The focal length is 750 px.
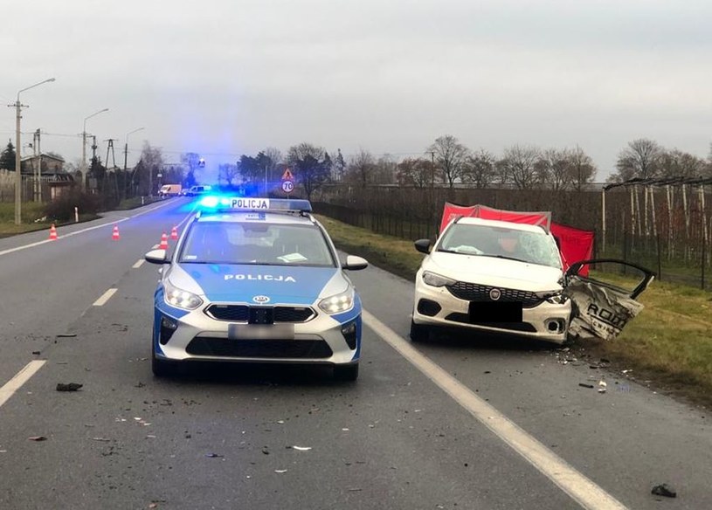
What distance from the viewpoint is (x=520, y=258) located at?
9609 millimetres

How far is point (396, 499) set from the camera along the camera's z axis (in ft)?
13.4

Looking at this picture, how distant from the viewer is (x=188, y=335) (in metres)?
6.17

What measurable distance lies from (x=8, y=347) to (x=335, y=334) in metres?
3.91

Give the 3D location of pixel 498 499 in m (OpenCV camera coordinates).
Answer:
(0.78, 1.35, 4.12)

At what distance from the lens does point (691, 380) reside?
7.36 meters

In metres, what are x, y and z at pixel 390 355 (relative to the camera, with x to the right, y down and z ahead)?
(0.37, 1.10, 8.14)

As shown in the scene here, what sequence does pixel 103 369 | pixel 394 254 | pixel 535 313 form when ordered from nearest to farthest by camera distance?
pixel 103 369 < pixel 535 313 < pixel 394 254

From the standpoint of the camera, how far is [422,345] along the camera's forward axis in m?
8.81

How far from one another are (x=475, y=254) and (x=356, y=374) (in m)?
3.54

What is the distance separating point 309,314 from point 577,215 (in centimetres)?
3037

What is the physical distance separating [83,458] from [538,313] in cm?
534

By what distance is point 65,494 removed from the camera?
4020 millimetres

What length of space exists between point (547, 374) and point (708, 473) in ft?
9.37

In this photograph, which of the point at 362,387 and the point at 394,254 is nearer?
the point at 362,387

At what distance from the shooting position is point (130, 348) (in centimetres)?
806

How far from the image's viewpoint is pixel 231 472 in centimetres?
443

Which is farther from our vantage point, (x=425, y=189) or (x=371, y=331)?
(x=425, y=189)

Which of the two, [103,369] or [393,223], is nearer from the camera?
[103,369]

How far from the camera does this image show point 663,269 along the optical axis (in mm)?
27844

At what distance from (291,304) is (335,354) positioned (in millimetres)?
588

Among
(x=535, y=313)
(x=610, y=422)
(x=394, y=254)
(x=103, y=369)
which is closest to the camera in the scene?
(x=610, y=422)

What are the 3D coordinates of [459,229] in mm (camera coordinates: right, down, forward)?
(1449, -359, 10438)
